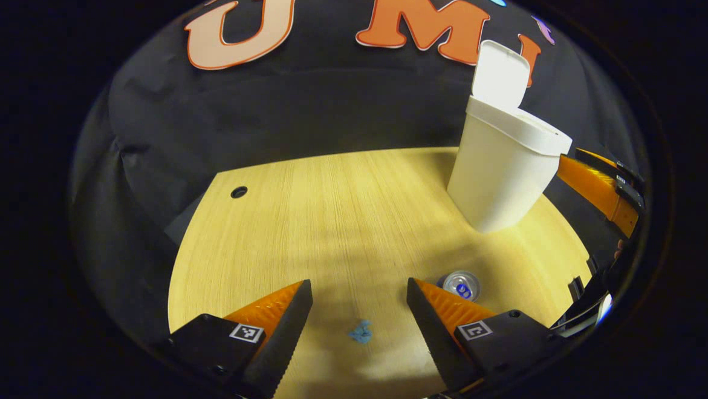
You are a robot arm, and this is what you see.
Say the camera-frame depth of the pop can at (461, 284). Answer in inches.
about 7.5 in
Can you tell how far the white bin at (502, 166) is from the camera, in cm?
about 25.0 cm
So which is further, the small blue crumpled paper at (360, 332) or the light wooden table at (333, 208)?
the light wooden table
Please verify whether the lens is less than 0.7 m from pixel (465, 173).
yep
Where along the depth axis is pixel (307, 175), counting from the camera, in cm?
about 47.7 cm
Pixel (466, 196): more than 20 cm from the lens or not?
yep
